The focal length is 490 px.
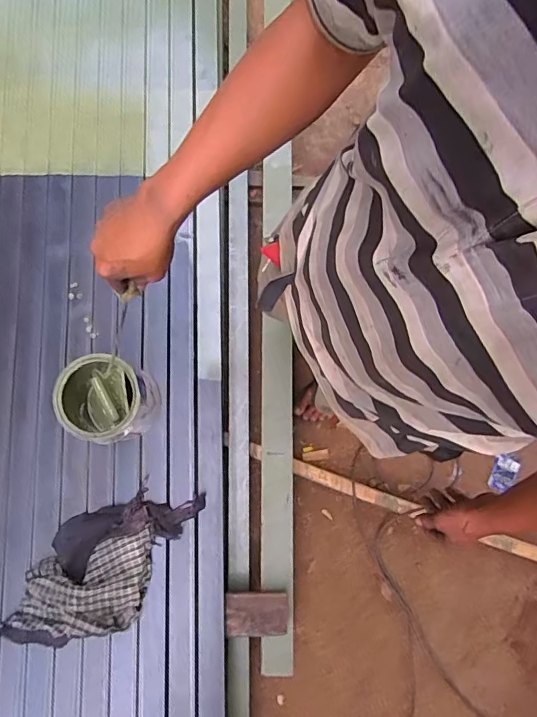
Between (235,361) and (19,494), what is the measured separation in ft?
1.96

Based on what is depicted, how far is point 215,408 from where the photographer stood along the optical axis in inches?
45.50

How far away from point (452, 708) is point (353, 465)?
0.73 m

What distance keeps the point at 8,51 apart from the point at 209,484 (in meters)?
1.25

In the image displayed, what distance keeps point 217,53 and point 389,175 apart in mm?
1508

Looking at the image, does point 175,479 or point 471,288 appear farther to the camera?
point 175,479

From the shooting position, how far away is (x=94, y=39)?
4.471 feet

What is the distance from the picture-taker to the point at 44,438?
1145 mm

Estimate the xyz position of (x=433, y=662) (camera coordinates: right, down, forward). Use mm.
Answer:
(442, 813, 1311)

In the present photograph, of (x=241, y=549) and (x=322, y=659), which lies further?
(x=322, y=659)

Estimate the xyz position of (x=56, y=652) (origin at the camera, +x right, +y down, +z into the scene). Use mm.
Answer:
(-449, 621, 1036)

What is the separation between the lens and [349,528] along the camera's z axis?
1.37 m

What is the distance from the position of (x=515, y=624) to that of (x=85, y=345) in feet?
4.48

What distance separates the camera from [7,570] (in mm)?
1072

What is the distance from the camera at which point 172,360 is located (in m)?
1.15

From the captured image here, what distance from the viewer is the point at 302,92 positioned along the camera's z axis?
44.2cm

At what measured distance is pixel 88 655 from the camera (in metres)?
1.04

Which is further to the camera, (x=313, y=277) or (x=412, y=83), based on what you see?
(x=313, y=277)

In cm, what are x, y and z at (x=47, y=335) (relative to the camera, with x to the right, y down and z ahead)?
(-53.0, -5.5, 117.2)

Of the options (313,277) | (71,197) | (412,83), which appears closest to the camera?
(412,83)

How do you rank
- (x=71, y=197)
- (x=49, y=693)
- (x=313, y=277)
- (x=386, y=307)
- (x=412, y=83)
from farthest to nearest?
1. (x=71, y=197)
2. (x=49, y=693)
3. (x=313, y=277)
4. (x=386, y=307)
5. (x=412, y=83)

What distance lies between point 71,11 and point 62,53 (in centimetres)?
12.2

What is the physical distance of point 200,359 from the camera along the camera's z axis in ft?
3.86
